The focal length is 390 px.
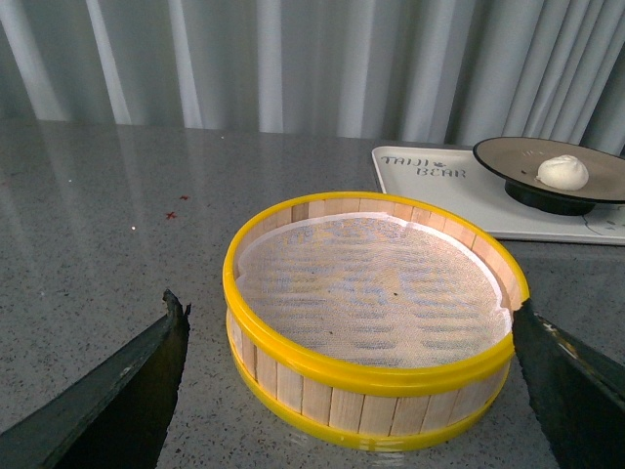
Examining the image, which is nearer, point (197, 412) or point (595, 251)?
point (197, 412)

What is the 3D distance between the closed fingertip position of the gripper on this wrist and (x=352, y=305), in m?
0.207

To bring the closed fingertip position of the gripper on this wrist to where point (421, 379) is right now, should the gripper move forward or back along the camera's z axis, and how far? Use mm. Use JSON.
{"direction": "forward", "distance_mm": 99}

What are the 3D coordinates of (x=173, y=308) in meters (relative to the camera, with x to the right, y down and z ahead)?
(-0.034, 0.017, 0.095)

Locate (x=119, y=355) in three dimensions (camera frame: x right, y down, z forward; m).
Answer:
(-0.039, 0.023, 0.078)

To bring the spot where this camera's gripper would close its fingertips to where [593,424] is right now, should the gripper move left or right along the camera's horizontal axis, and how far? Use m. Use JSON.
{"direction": "right", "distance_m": 0.045}

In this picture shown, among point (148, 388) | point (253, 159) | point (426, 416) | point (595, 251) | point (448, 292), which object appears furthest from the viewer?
point (253, 159)

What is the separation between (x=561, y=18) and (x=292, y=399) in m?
0.705

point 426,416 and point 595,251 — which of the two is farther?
point 595,251

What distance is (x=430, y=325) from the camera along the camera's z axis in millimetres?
288

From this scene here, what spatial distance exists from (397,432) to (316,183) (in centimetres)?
39.1

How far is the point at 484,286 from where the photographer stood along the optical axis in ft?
1.023

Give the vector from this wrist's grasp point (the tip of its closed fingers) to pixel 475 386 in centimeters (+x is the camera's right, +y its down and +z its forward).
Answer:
(8.3, 6.1, 11.6)

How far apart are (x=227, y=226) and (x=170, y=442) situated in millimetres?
254

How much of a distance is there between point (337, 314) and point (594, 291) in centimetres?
27.3

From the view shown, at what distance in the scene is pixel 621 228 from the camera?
0.495 metres

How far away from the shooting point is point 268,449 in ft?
0.761

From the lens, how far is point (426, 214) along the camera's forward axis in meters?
0.364

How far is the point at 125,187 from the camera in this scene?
520 mm

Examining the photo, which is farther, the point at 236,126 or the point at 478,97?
the point at 236,126

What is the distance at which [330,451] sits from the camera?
0.764 feet

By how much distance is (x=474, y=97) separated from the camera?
0.712m

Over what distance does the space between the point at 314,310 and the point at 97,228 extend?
0.933ft

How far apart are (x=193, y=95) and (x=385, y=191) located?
1.356 feet

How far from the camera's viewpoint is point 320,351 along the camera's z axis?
26.5 cm

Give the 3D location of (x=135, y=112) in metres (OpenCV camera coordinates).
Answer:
(-0.335, -0.242, 0.733)

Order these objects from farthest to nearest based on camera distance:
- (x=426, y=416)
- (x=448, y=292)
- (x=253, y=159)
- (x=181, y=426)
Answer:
1. (x=253, y=159)
2. (x=448, y=292)
3. (x=181, y=426)
4. (x=426, y=416)
